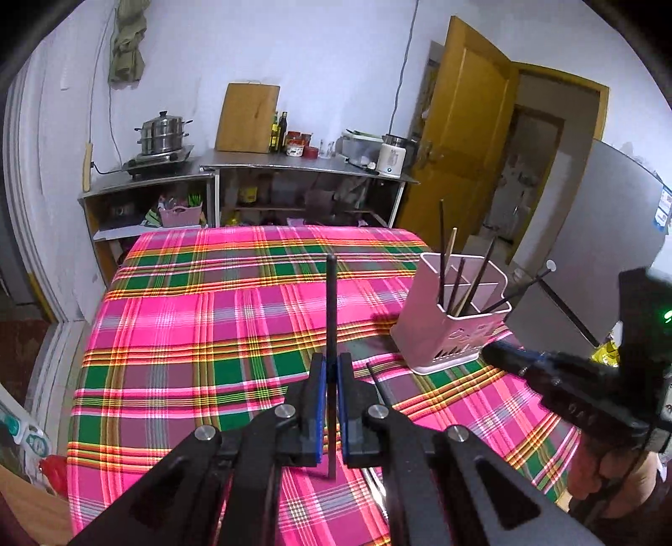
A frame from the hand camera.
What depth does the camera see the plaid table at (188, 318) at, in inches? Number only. 13.2
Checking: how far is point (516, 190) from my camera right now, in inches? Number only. 116.0
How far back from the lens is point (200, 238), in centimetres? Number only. 51.4
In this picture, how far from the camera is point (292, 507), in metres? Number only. 0.183
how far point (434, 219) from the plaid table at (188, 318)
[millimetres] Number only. 1774
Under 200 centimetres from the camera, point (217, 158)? Yep.
